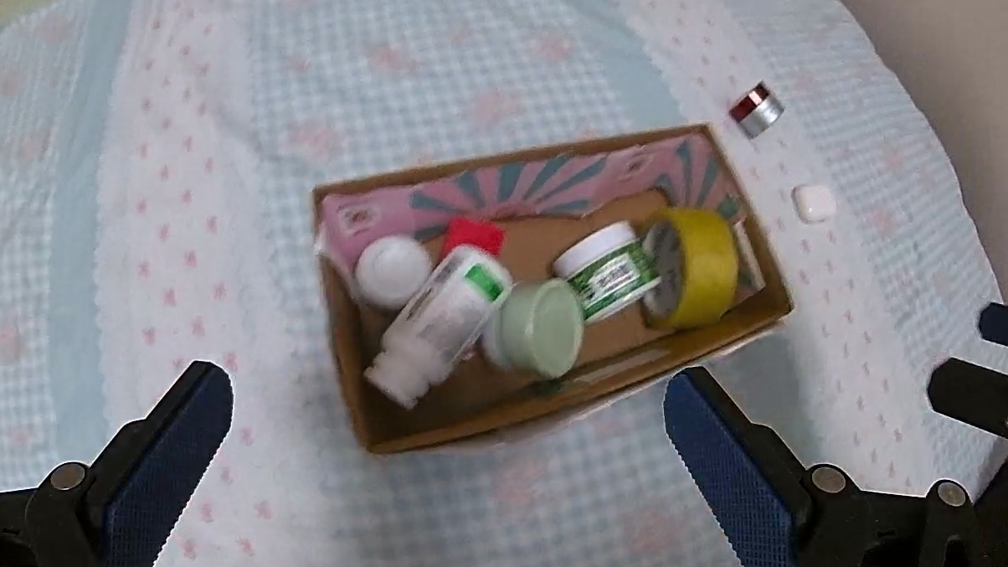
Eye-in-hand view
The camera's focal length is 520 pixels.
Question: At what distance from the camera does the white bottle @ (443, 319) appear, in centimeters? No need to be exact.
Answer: 31

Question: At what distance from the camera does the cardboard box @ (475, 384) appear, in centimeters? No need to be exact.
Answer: 38

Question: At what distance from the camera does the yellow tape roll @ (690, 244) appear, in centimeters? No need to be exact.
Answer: 34

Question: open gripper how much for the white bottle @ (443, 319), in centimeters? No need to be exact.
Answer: 5

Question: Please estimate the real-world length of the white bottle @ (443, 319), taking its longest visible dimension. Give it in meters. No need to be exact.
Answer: 0.11

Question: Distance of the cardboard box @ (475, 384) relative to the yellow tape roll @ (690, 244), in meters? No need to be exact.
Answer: 0.19

